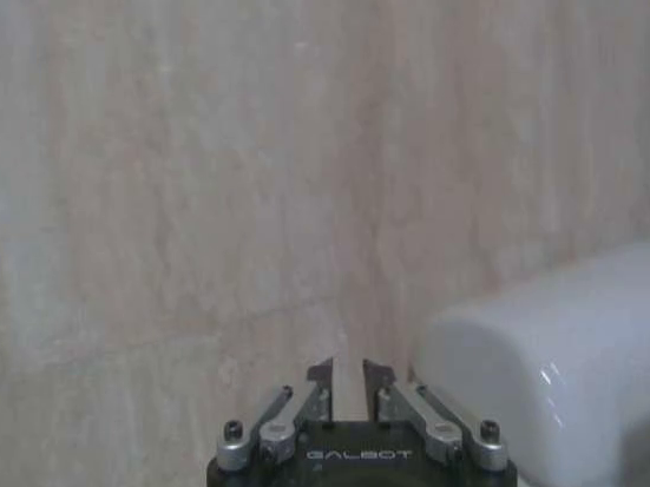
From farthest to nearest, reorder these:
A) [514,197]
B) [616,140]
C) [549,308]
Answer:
[616,140], [514,197], [549,308]

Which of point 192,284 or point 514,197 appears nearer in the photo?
point 192,284

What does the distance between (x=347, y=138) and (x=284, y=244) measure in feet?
0.269

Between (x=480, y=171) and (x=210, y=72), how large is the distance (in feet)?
0.796

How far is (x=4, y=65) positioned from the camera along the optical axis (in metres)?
0.235

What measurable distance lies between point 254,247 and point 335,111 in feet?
0.338

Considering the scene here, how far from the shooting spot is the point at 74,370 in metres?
0.243

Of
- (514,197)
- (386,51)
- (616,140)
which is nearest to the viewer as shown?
(386,51)

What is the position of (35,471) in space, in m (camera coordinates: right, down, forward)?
(-0.175, 0.103, 0.235)

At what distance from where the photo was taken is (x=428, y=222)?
0.335m

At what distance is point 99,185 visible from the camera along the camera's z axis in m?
0.250

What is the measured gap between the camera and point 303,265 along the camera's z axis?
0.295 metres

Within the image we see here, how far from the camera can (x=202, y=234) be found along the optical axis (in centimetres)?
27.0

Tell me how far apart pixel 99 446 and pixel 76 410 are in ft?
0.073

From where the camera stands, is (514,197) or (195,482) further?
(514,197)

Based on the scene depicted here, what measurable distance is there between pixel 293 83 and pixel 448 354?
7.72 inches

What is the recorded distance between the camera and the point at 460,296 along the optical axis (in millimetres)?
347

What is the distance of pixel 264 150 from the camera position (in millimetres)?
287

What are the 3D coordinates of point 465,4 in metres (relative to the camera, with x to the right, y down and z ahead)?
(0.128, -0.164, 0.352)

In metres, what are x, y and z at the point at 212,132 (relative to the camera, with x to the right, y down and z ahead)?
(-0.078, -0.058, 0.275)

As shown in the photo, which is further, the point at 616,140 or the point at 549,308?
the point at 616,140

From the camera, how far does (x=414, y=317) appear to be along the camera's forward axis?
0.330m

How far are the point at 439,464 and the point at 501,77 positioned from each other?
0.334m
